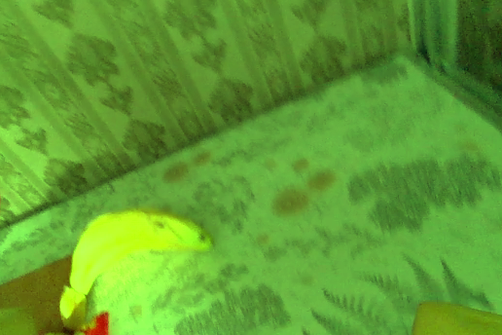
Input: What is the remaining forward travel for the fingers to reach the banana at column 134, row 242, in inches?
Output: Approximately 10.7 inches
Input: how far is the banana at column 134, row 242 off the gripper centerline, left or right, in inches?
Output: Left 3.5 inches
